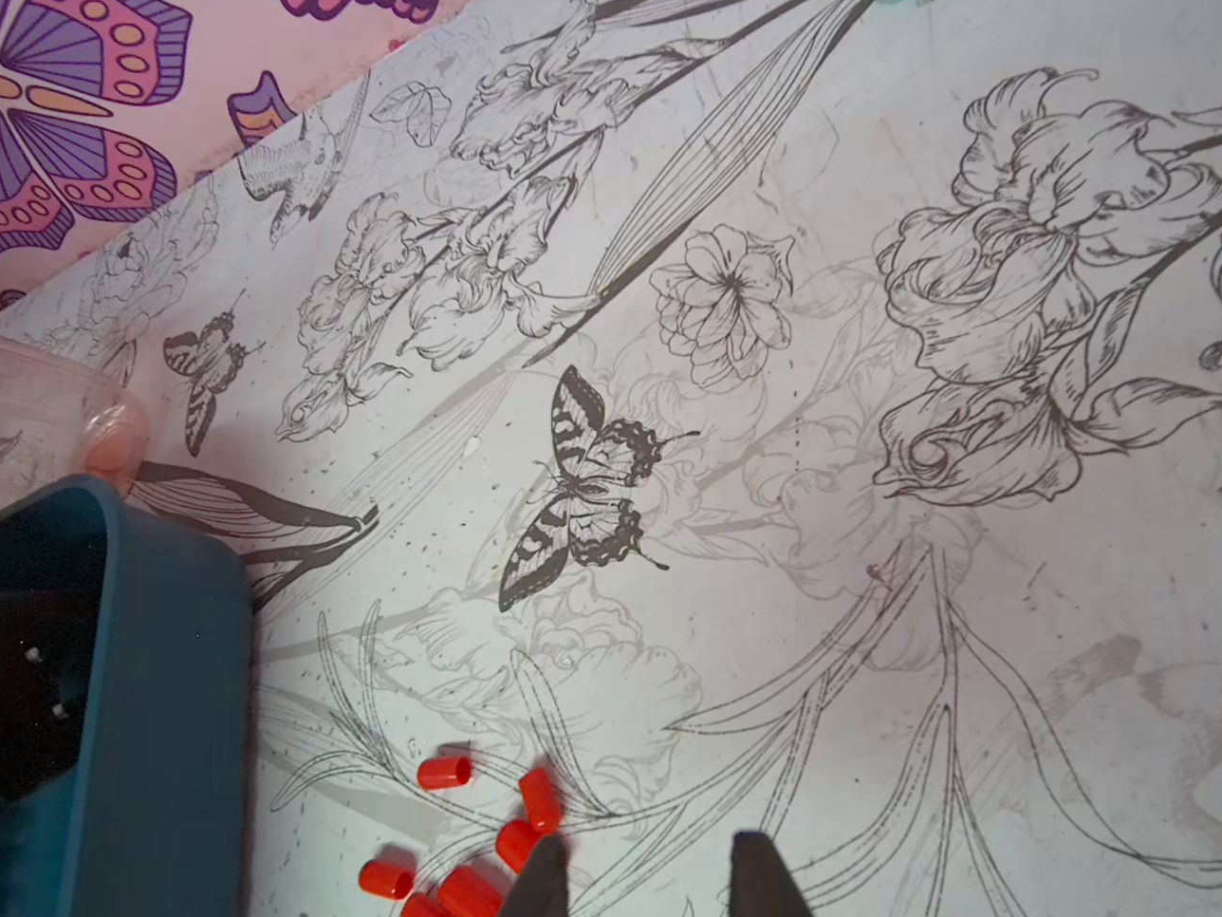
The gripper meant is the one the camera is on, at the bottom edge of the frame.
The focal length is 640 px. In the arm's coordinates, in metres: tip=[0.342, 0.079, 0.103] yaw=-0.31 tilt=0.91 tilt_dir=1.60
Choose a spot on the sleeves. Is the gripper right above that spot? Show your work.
Sleeves: at (469, 896)
Spot straight below the gripper: (786, 830)
Offset right in the image ≈ -0.099 m
Offset up in the image ≈ -0.020 m
Image right, in the arm's axes = (cos(yaw), sin(yaw)) = (cos(-0.31), sin(-0.31)) = (0.952, -0.305)
Image up, in the arm's axes = (-sin(yaw), cos(yaw)) = (0.305, 0.952)
Move = offset right · image right + offset up · image up = -0.099 · (0.952, -0.305) + (-0.020) · (0.305, 0.952) = (-0.100, 0.011) m
New position = tip + move = (0.342, 0.079) + (-0.100, 0.011) = (0.242, 0.090) m
Distance to move = √((-0.100)² + 0.011²) = 0.101 m
Lined up (within 0.02 m)? 0.101 ≥ 0.02, so no
